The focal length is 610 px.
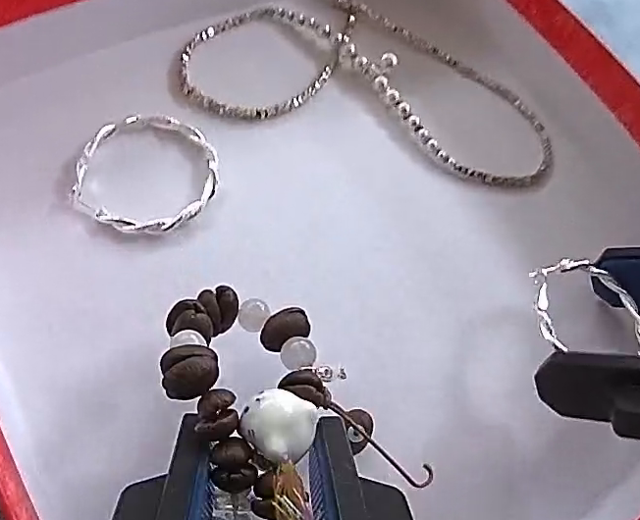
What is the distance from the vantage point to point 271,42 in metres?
0.199

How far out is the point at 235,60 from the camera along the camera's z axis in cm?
19.2

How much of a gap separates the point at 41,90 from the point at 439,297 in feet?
0.446

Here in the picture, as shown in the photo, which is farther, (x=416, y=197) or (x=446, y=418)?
(x=416, y=197)

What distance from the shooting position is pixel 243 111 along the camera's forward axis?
0.590ft

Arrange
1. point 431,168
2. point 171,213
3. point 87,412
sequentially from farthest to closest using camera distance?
point 431,168 → point 171,213 → point 87,412

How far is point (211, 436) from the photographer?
10.3 cm

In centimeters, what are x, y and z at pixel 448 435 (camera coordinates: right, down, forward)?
(3.2, 4.3, 14.4)

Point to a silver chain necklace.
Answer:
[406,91]

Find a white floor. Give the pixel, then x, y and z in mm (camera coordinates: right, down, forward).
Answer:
(20, 296), at (-75, 9, 139)

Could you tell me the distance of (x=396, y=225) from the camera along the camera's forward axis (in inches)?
6.75

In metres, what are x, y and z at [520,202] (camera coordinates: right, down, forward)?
(0.064, -0.018, 0.185)

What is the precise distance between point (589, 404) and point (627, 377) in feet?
0.046

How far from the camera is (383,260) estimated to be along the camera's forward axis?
0.165 metres

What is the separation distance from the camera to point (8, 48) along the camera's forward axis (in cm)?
15.8

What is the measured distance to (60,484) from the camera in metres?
0.118

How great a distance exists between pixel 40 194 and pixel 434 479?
0.421 feet

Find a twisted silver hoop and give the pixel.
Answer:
(146, 189)

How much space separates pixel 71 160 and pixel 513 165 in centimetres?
13.9

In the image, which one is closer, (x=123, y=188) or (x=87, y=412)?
(x=87, y=412)
